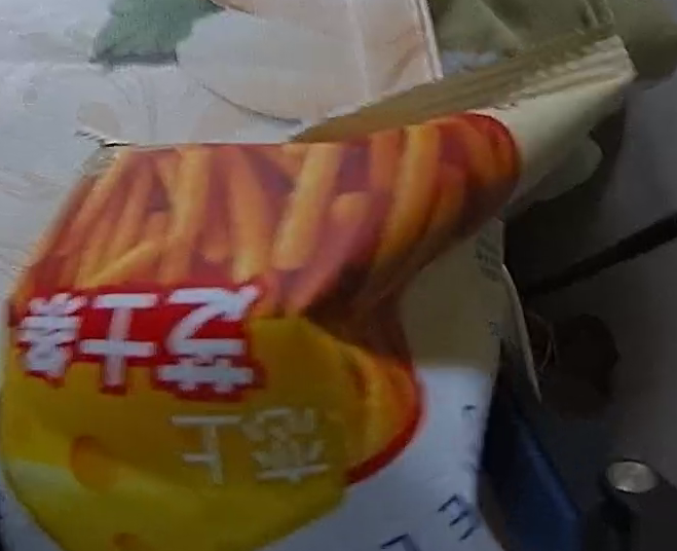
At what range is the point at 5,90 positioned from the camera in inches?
5.85

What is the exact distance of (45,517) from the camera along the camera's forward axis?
7.1cm

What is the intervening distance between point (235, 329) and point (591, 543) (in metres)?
0.054

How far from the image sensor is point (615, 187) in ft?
2.283

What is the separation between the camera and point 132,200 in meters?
0.083

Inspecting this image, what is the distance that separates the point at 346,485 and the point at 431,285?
2.9 centimetres

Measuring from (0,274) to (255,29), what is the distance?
0.343ft

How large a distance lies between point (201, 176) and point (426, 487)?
1.94 inches

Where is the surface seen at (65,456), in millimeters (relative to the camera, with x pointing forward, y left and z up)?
(70, 32, -23)

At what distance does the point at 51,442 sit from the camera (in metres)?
0.071

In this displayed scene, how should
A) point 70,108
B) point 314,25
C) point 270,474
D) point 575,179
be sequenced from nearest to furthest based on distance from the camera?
point 270,474 < point 70,108 < point 314,25 < point 575,179

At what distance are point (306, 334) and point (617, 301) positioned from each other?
72.8cm

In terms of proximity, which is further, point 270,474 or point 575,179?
point 575,179

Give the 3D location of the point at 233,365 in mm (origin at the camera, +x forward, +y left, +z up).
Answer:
(68, 11, -10)

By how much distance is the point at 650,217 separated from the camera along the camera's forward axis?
650mm

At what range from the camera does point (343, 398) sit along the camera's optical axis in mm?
69

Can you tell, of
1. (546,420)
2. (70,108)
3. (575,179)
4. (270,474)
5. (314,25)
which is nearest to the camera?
(270,474)

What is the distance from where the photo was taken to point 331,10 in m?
0.191

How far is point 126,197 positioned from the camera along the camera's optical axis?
0.276 feet

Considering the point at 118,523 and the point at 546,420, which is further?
the point at 546,420

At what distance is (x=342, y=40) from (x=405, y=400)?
0.469ft

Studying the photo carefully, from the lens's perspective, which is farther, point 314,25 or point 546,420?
point 314,25

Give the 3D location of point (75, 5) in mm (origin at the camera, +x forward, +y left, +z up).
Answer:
(164, 78, 79)
